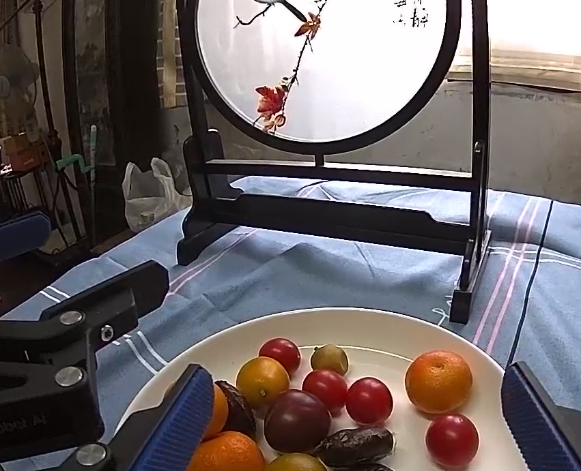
which is nearer, the spot at x=225, y=257 or the spot at x=570, y=18

The spot at x=225, y=257

Say the depth of the spot at x=294, y=250.

48 centimeters

Which one is more in the foreground, the spot at x=455, y=53 or the spot at x=321, y=69?

The spot at x=455, y=53

What's the camera depth reading for the spot at x=106, y=189?

164 centimeters

For this image, is the spot at x=226, y=227 less than 30 centimeters away from the camera?

No

